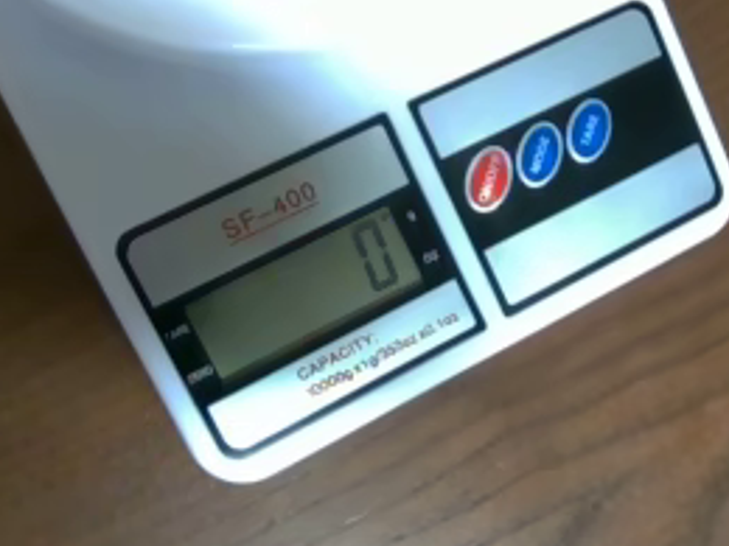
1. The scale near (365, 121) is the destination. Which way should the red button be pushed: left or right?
left
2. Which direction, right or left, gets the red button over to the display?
left
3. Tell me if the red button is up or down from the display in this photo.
up
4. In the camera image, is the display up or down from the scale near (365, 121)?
down
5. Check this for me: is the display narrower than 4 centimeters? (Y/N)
Y
